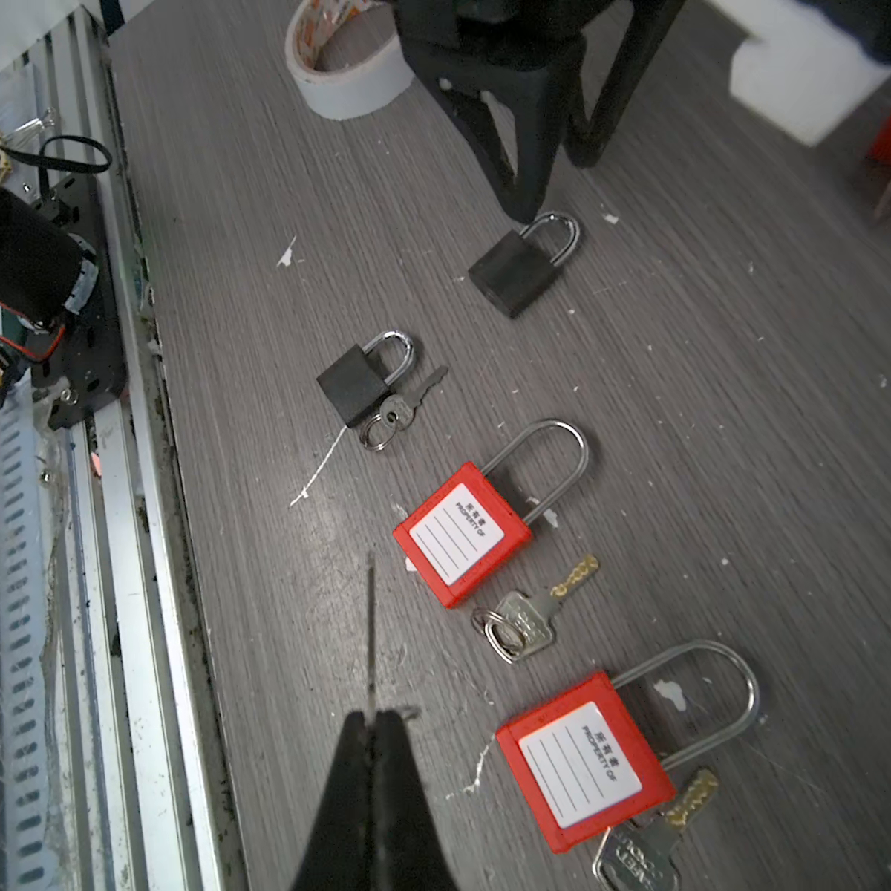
Q: Seen from the camera, does reaching the key at (639, 861) from its right put the hand between the red padlock at (466, 530) and the key at (639, 861)?
A: no
Q: If this photo were turned upside down, which would then appear lower in it: the red padlock at (466, 530) or the dark padlock at (516, 270)?
A: the dark padlock
Q: Calling sorted(objects, key=lambda o: o.y) on pixel coordinates with y pointing down, which is last, the dark padlock at (516, 270) or the key at (639, 861)?
A: the key
